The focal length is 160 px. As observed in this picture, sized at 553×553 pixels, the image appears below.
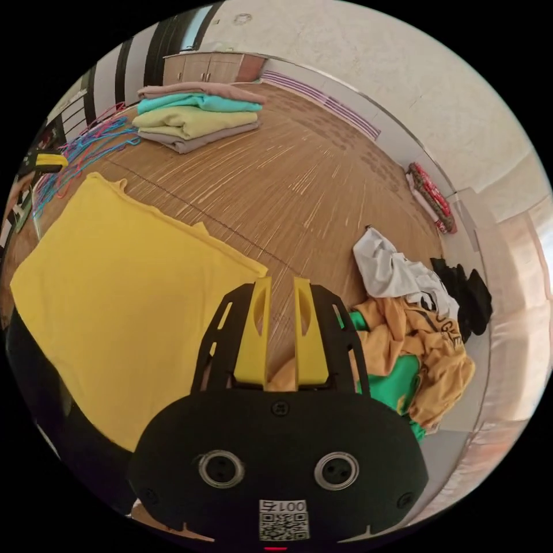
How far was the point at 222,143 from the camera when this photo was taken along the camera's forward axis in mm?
332

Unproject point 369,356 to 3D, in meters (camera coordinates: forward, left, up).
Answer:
(0.212, -0.145, -0.117)

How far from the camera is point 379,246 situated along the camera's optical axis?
1.284 ft

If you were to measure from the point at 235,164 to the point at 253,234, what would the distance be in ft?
0.68

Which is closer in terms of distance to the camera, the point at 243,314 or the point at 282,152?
the point at 243,314

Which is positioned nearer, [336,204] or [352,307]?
[352,307]

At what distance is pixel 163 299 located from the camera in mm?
193

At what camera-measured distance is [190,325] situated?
0.649 ft

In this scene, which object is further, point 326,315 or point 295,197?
point 295,197

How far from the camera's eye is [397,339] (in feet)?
0.80

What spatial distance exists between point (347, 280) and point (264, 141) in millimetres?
481

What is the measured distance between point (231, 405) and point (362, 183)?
29.18 inches

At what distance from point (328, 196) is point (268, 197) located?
19.3 cm

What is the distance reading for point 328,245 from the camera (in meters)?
0.34

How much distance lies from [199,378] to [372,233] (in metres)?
0.51

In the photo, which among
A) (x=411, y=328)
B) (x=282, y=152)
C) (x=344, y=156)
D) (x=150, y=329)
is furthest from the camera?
(x=344, y=156)

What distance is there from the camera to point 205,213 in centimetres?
25.7

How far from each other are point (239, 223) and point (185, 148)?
0.831 feet

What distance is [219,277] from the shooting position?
234mm

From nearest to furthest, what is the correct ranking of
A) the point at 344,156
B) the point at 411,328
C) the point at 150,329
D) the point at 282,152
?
the point at 150,329, the point at 411,328, the point at 282,152, the point at 344,156

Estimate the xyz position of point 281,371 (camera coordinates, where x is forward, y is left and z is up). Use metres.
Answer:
(0.210, -0.007, -0.127)

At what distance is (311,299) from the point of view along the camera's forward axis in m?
0.10

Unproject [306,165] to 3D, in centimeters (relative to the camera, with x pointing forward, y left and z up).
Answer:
(42.1, -9.3, 36.1)
